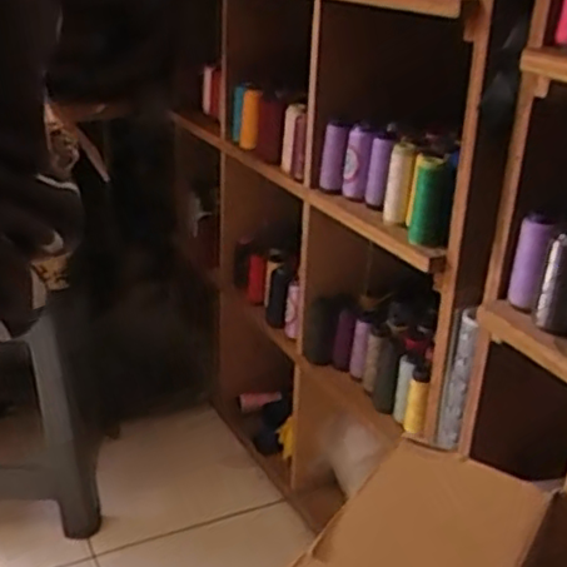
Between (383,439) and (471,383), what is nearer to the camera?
(471,383)

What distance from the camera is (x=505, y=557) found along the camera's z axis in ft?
1.580

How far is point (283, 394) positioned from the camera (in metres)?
1.649

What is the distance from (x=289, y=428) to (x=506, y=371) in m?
0.696

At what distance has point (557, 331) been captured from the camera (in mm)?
820

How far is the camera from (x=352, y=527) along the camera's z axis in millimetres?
478

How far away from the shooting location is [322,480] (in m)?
1.403

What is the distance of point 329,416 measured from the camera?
1.387 meters

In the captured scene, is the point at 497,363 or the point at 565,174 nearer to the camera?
the point at 565,174

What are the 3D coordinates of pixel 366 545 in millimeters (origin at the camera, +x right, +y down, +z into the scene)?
(50, 158, 466)

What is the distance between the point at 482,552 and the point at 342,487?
3.035ft

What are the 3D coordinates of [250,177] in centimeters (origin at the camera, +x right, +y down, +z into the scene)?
(-6.1, -19.8, 142.5)

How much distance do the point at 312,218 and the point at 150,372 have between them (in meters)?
0.765

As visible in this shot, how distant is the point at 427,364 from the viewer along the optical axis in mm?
1117

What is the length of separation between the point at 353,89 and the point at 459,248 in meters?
0.310

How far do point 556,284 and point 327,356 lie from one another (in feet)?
1.804

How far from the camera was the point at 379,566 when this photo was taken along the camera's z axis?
453 millimetres

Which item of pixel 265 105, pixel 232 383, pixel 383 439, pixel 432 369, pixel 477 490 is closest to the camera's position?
pixel 477 490

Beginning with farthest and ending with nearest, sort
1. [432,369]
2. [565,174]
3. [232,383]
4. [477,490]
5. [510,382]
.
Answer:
1. [232,383]
2. [432,369]
3. [510,382]
4. [565,174]
5. [477,490]

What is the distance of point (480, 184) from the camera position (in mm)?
894

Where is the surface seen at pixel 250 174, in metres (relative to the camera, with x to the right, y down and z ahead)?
(-0.061, -0.203, 1.424)

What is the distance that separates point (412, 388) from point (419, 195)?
286 millimetres

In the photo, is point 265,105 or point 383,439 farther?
point 265,105
